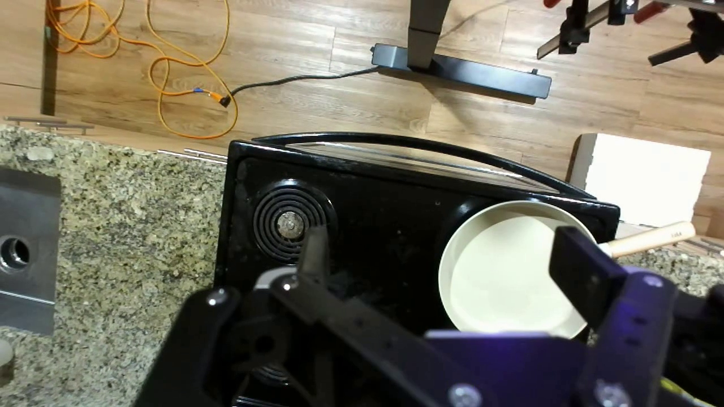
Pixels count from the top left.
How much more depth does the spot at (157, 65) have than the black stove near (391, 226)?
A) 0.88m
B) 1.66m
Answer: A
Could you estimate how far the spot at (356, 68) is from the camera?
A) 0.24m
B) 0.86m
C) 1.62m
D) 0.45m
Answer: C
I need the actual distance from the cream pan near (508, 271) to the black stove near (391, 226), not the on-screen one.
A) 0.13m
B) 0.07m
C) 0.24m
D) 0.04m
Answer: C
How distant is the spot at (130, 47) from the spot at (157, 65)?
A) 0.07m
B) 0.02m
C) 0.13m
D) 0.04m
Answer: C
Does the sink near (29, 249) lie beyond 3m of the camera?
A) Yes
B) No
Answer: B
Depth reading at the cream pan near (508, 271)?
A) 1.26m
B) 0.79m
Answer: B
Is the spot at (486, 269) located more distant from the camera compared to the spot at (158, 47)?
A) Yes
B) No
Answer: B
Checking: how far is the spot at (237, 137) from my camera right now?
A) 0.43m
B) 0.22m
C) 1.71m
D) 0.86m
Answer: C
